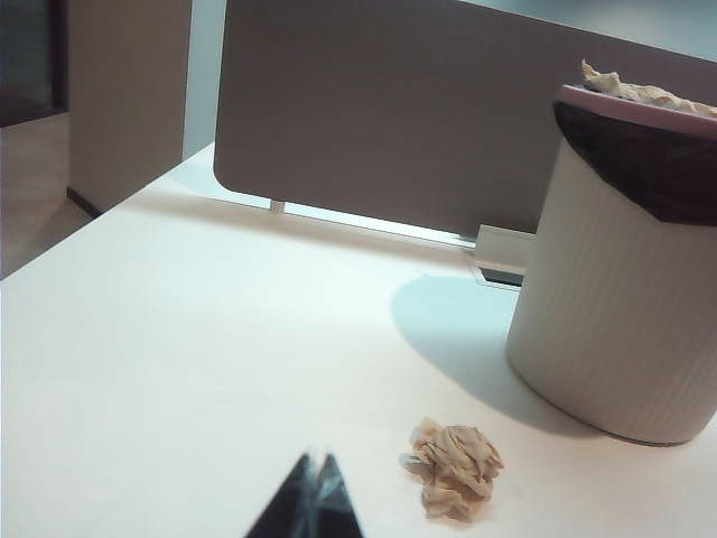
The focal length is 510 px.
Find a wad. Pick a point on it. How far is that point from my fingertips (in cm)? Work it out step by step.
Where the fingertips would meet: pixel (318, 474), depth ≈ 9.5 cm
Wad: pixel (454, 469), depth ≈ 32.9 cm
Ahead = object depth - fingertip depth = 32.9 - 9.5 = 23.4 cm
Right of the fingertips ≈ 6.5 cm
Down from the fingertips ≈ 9.0 cm
Total distance = sqrt(ahead^2 + right^2 + down^2) = sqrt(23.4^2 + 6.5^2 + 9.0^2) = 25.9 cm
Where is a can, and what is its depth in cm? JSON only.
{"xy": [617, 290], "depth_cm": 39.6}
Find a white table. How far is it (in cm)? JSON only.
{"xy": [169, 370], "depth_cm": 40.0}
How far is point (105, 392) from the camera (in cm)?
36.3
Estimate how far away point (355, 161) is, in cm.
76.6
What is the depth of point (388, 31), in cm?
69.4
